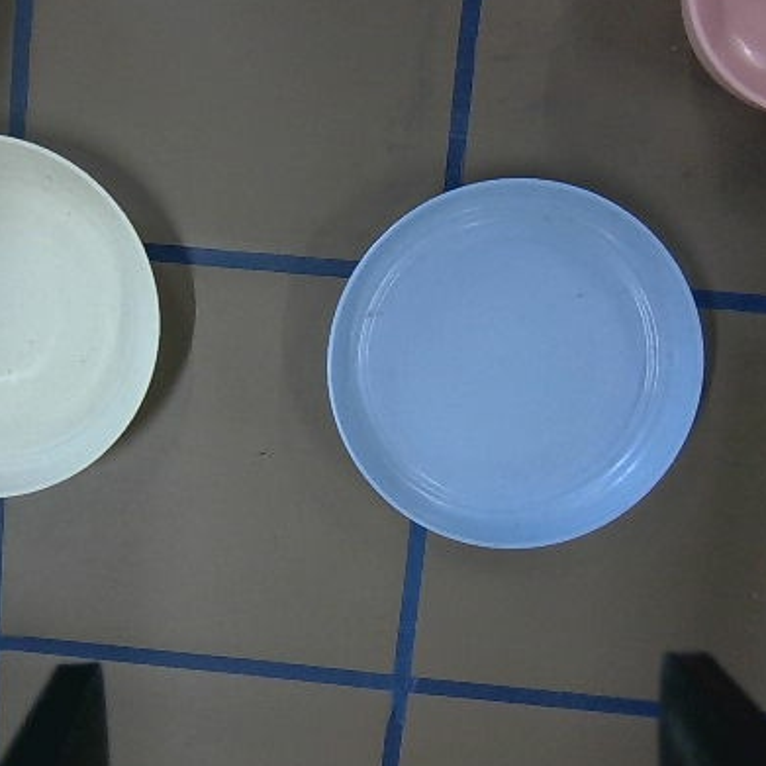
(1) Before grasping the blue plate at pixel (x=516, y=345), does the gripper need to go left?
Solution: nope
(2) What is the vertical displacement of the blue plate at pixel (x=516, y=345) from the gripper axis in the gripper frame? Answer in a sentence.
Solution: Shift 1.1 inches up to line up.
(3) Looking down the gripper's axis, how far ahead of the tips is the blue plate at pixel (x=516, y=345)? Tell me briefly.
Solution: Something like 13.9 inches.
